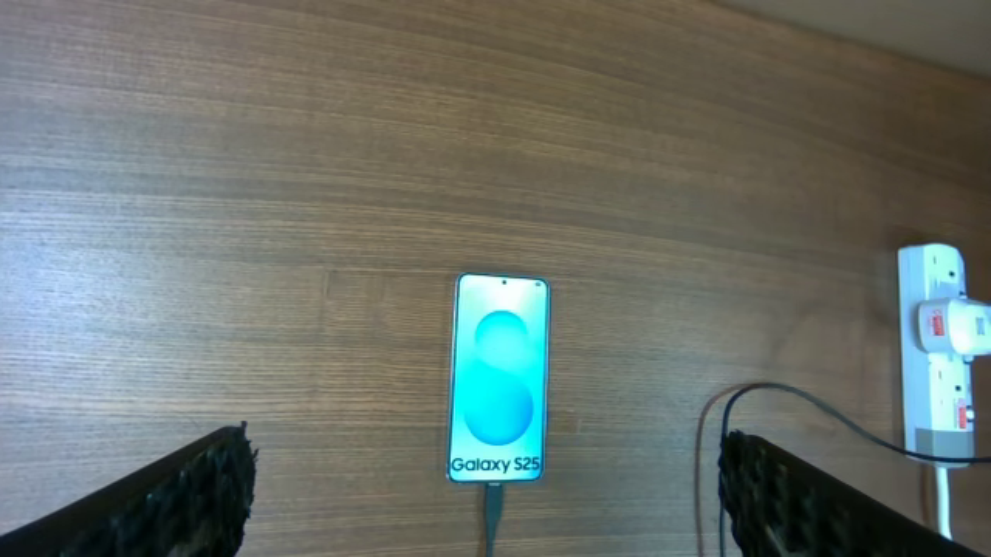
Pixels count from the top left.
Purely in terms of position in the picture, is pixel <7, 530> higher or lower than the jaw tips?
lower

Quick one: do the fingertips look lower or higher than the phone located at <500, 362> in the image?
lower

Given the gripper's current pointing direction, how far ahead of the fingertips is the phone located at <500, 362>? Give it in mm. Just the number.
228

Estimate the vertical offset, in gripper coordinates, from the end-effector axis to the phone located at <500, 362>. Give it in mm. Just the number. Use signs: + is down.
141

